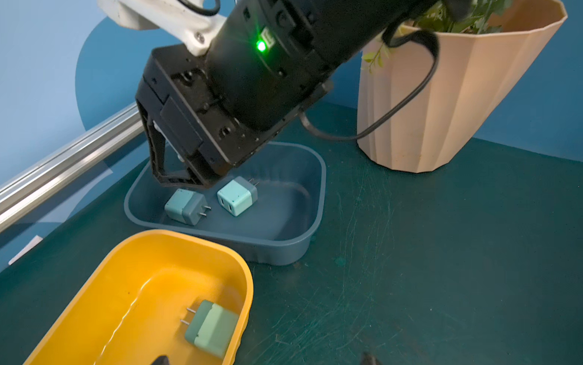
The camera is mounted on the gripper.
In three-dimensional space, how far apart are the spot at pixel (487, 256) and the spot at pixel (44, 207)?

59 centimeters

Calculate the distance from the spot at pixel (162, 17) to the spot at pixel (381, 232).

30 centimeters

how far away is the spot at pixel (313, 74) from the spot at pixel (441, 252)

29 centimeters

How far off is the spot at pixel (313, 74) from whoever took this picture?

11 centimeters

the camera and the spot at pixel (44, 207) less than 10 centimeters apart?

nope

